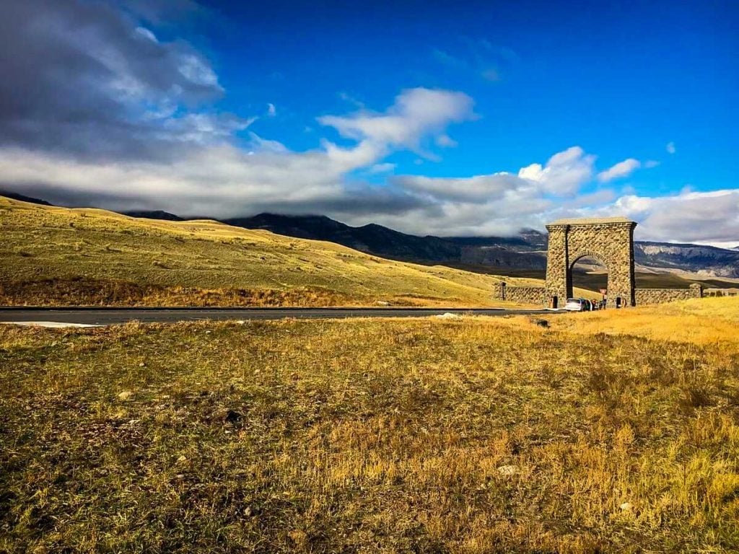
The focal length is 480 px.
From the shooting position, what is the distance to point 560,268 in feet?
169

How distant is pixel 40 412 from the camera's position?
27.3 feet

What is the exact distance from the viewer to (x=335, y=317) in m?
26.0

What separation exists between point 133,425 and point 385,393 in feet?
16.5

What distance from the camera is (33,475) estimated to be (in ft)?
19.6

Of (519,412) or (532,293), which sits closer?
(519,412)

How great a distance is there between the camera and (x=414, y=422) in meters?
8.73

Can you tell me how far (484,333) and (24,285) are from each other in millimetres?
28374

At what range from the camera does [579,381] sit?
1192cm

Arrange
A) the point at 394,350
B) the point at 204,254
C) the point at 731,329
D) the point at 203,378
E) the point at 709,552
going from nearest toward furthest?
1. the point at 709,552
2. the point at 203,378
3. the point at 394,350
4. the point at 731,329
5. the point at 204,254

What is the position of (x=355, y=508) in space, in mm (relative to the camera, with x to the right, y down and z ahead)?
(-165, 2714, 5617)

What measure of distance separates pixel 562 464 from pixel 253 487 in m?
4.33

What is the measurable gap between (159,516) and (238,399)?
4.39 m

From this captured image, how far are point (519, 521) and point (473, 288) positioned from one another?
232 ft

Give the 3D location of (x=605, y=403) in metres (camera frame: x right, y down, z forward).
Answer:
(4.85, 2.61, 9.85)

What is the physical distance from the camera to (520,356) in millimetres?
14820

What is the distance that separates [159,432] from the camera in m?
7.79

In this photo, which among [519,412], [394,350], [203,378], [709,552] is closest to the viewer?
[709,552]

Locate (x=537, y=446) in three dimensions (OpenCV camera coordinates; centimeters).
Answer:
(268, 270, 765)

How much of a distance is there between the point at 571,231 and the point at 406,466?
49.8 meters

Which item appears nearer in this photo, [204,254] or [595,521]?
[595,521]

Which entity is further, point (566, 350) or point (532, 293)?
point (532, 293)

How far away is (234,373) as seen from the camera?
1184 cm
